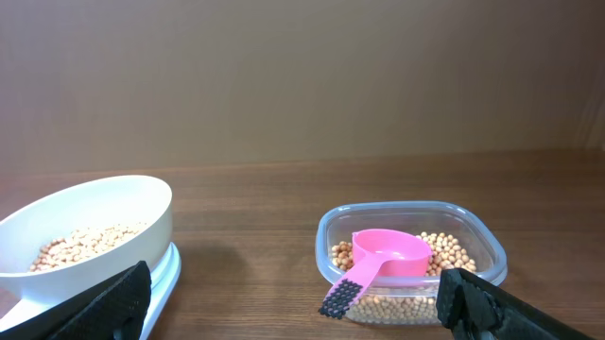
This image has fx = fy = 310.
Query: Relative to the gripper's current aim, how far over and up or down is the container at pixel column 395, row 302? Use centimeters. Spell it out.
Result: right eight centimetres / down fourteen centimetres
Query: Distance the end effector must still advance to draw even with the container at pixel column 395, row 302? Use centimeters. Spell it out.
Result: twelve centimetres
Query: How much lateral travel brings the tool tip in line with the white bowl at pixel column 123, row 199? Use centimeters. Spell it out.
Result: left twenty-two centimetres
